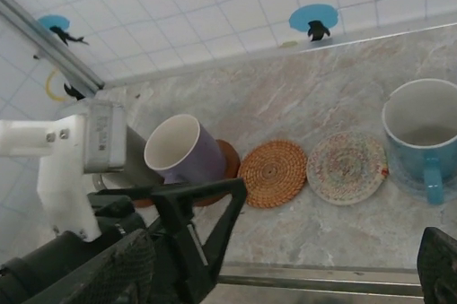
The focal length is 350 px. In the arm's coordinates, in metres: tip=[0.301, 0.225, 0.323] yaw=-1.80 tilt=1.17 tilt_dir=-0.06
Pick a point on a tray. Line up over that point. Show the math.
Tray: pixel (347, 275)
Where the gripper would land: below the picture
Gap right in the picture ≈ -0.050 m
Gap up in the picture ≈ 0.076 m
Picture right, in the arm's axes = (cos(yaw), sin(yaw)) = (cos(-1.80), sin(-1.80)) = (-0.227, -0.974)
Picture up, in the arm's axes = (-sin(yaw), cos(yaw)) = (0.974, -0.227)
Move = gap right × picture right + gap up × picture up = -0.050 × (-0.227, -0.974) + 0.076 × (0.974, -0.227) = (0.085, 0.031) m
New position = tip + move = (0.301, 0.225) + (0.085, 0.031) = (0.386, 0.256) m
Distance to move = √(0.085² + 0.031²) = 0.090 m
Lined up before the move (within 0.02 m)? 0.090 ≥ 0.02, so no
